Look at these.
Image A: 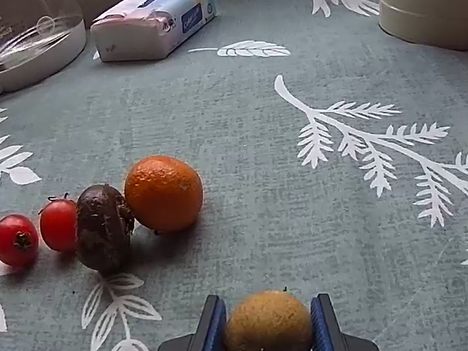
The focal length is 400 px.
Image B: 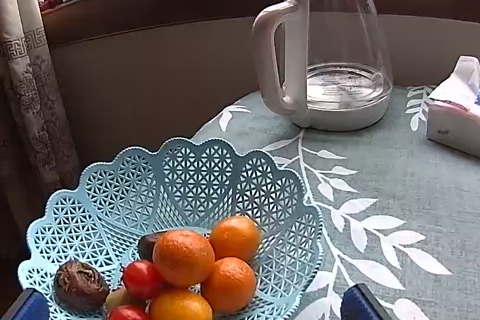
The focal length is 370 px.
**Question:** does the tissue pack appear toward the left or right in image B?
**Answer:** right

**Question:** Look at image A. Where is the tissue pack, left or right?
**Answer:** left

